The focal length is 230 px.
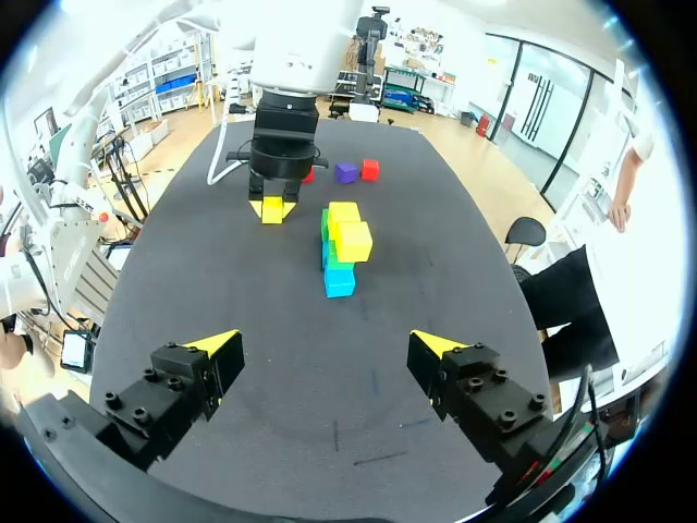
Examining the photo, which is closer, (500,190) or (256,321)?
(256,321)

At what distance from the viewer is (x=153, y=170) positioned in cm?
172.6

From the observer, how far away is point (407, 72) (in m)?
2.86

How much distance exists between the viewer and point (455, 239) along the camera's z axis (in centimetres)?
35.6

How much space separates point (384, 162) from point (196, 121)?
3387mm

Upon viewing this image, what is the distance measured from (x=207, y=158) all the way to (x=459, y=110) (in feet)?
15.73

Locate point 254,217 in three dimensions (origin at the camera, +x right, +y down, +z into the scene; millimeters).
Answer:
(-126, -58, 347)

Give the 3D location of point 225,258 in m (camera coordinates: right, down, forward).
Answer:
(-0.149, 0.007, 0.295)

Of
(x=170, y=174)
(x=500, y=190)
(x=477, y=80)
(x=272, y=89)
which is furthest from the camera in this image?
(x=477, y=80)

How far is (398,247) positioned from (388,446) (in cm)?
26.5

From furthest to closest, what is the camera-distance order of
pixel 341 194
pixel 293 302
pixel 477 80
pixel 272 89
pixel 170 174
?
pixel 477 80 > pixel 170 174 > pixel 341 194 > pixel 293 302 > pixel 272 89

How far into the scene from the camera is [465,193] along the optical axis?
0.45 metres

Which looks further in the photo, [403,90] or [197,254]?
[403,90]

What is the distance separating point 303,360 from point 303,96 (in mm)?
277

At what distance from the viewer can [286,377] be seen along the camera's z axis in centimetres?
21.1

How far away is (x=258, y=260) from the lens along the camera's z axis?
0.30 metres

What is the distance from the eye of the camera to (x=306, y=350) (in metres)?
0.23

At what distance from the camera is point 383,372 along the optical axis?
0.22m

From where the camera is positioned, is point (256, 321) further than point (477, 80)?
No

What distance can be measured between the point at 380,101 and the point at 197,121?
279.5 centimetres

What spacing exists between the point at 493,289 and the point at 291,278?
30.7cm

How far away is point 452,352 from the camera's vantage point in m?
0.07

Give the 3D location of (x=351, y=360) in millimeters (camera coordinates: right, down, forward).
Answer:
(19, 114, 228)
